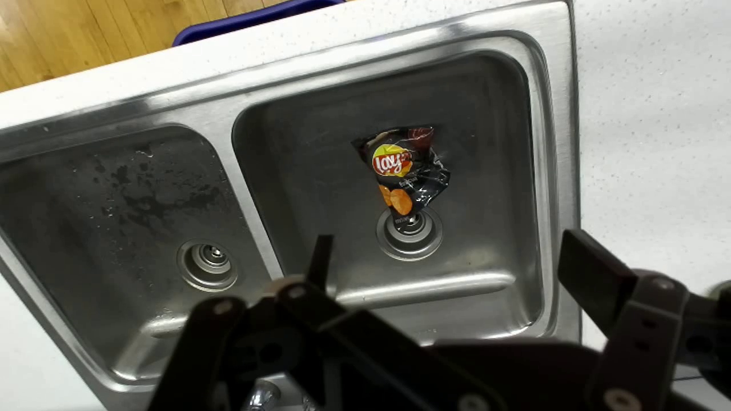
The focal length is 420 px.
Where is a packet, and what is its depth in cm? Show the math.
Pixel: (397, 153)
Edge pixels: (389, 129), (429, 203)
Span in the image = sqrt((429 - 389)**2 + (203 - 129)**2) = 84 px
Physical span ~ 12.4 cm
Distance from the camera = focal length * physical span / span in the image = 420 * 12.4 / 84 = 62.0 cm
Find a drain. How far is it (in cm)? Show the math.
Pixel: (409, 241)
Edge pixels: (376, 235), (442, 233)
Span in the image = sqrt((442 - 376)**2 + (235 - 233)**2) = 66 px
Physical span ~ 11.3 cm
Distance from the camera = focal length * physical span / span in the image = 420 * 11.3 / 66 = 71.9 cm
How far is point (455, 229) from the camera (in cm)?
69.7
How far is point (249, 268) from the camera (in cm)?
77.6
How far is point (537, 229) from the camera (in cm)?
54.5
